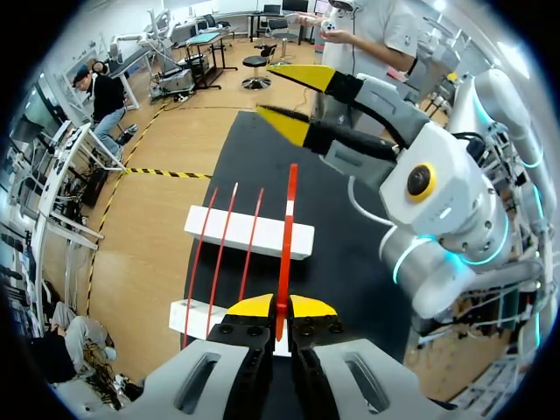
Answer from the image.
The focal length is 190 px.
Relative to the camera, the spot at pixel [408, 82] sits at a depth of 1016 millimeters.
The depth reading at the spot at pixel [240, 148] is 581 millimeters.
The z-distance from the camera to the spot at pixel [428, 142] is 94 millimeters.
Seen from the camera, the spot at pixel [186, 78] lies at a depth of 1568 millimeters.
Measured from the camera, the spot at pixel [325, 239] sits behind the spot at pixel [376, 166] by 356 millimeters.
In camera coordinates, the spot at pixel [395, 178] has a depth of 128 millimeters.
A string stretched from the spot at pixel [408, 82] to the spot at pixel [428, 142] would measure 1746 millimeters.
